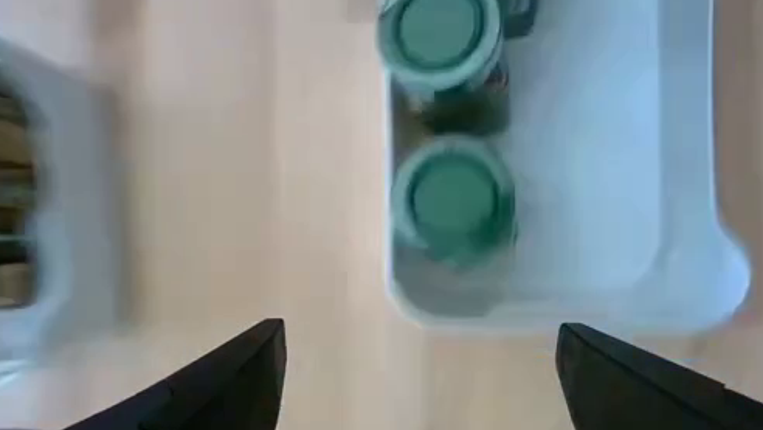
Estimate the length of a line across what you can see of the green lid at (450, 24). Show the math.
True size ≈ 2.9 cm
Edge pixels: (396, 24), (483, 24)
Size in the image = 483 − 396 = 87 px
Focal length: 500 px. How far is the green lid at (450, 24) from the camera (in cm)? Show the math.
Distance = focal length × true size ÷ size in the image = 500 × 2.9 ÷ 87 = 16.7 cm
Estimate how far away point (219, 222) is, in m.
0.307
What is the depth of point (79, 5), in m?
0.319
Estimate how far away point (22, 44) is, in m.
0.329
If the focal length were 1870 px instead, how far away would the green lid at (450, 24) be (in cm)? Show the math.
Distance = focal length × true size ÷ size in the image = 1870 × 2.9 ÷ 87 = 62.3 cm
